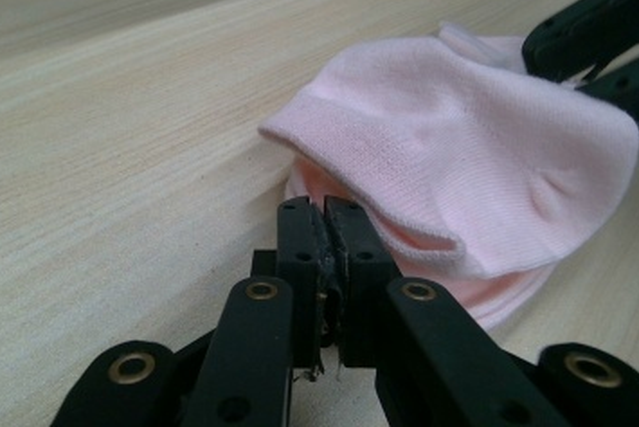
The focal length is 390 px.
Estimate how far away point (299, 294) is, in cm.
7.3
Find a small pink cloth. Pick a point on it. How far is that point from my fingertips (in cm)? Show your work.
Where the fingertips would meet: pixel (315, 237), depth: about 11.4 cm
Small pink cloth: pixel (483, 157), depth: about 10.9 cm
Ahead = object depth - fingertip depth = 10.9 - 11.4 = -0.5 cm
Right of the fingertips: about 4.7 cm
Down from the fingertips: about -2.2 cm
Total distance = sqrt(ahead^2 + right^2 + down^2) = sqrt((-0.5)^2 + 4.7^2 + (-2.2)^2) = 5.2 cm
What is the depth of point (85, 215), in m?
0.111
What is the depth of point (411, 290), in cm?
6.7
